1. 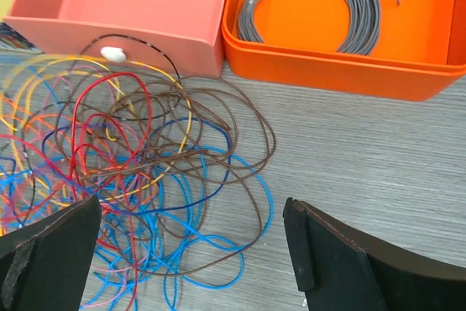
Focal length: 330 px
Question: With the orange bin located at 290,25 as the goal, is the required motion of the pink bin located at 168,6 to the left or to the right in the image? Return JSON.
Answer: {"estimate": "right"}

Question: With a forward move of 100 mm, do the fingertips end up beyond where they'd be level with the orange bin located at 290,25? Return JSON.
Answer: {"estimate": false}

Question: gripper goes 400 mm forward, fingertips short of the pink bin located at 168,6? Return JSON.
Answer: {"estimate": false}

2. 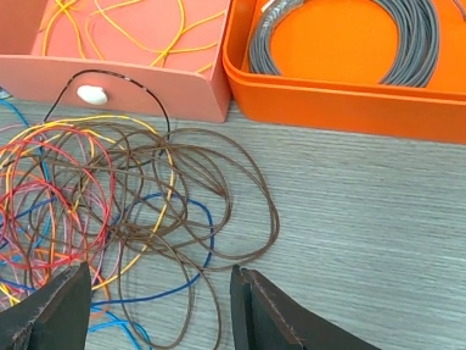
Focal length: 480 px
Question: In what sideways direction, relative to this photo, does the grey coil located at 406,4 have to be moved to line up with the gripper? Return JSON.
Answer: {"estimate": "left"}

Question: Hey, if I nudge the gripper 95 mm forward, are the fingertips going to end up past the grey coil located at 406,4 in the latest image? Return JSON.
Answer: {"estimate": false}

